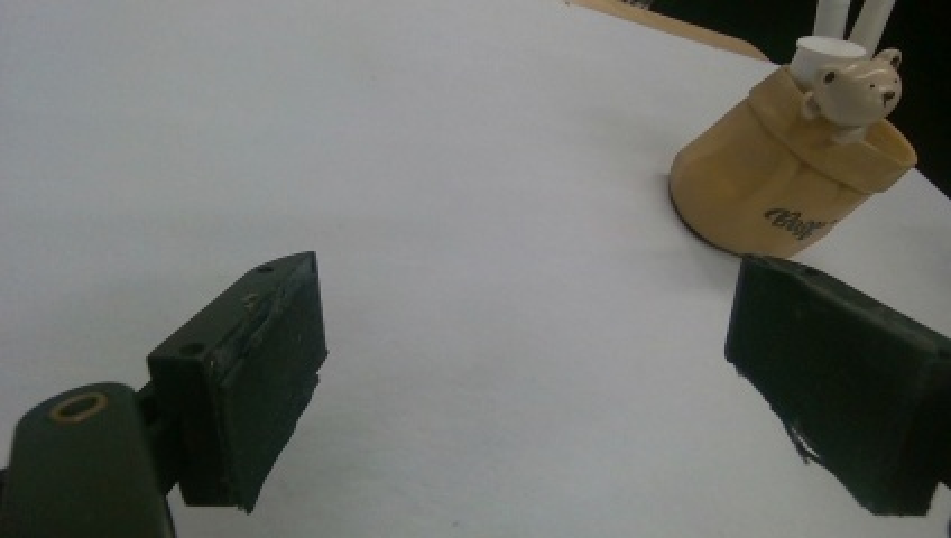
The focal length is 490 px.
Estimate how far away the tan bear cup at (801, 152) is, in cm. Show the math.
True size ≈ 7.4 cm
Edge pixels: (754, 89), (847, 213)
Size in the image = √((847 - 754)² + (213 - 89)²) = 155 px
Distance from the camera = focal length × true size / size in the image = 490 × 7.4 / 155 = 23.4 cm
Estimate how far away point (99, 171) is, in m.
0.144
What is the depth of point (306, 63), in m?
0.215
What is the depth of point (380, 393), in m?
0.137
